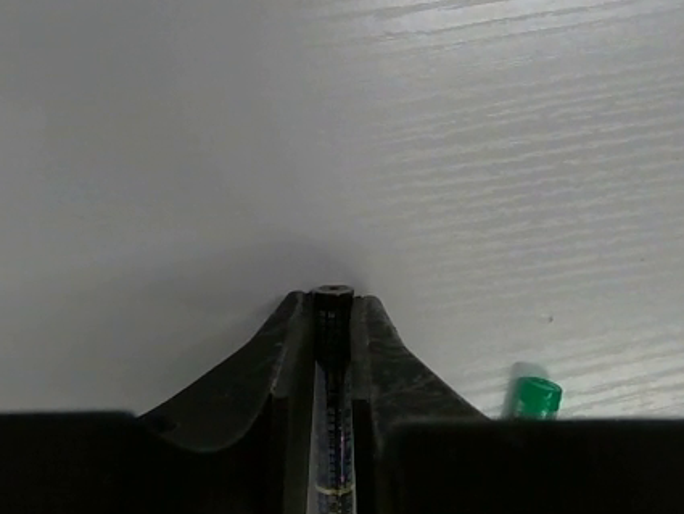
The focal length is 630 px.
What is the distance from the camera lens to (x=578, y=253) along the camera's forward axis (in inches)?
5.94

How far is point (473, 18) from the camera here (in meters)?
0.14

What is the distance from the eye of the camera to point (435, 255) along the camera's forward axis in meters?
0.15

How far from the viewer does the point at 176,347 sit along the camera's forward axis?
0.15 meters

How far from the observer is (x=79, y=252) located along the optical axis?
0.497 ft

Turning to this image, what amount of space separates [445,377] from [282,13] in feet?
0.31

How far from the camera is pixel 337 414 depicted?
0.15 metres

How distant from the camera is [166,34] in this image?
144 millimetres

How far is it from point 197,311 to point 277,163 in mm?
41

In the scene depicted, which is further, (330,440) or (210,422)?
(330,440)

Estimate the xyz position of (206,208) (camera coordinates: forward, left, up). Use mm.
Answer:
(150, 32, 11)

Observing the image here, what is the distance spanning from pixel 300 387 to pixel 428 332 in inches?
2.49

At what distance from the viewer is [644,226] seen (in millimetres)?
150

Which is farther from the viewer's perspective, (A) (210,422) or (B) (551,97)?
(B) (551,97)

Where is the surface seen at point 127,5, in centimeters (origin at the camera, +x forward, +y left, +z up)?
(14.3, 4.9, 5.7)

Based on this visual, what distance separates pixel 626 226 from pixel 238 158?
94mm

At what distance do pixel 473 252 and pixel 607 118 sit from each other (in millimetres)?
45

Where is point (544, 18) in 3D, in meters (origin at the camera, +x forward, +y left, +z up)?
(0.143, -0.047, 0.055)

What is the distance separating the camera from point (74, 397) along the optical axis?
0.515 feet

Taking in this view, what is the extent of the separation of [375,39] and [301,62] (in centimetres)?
1.8

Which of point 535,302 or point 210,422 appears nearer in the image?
point 210,422
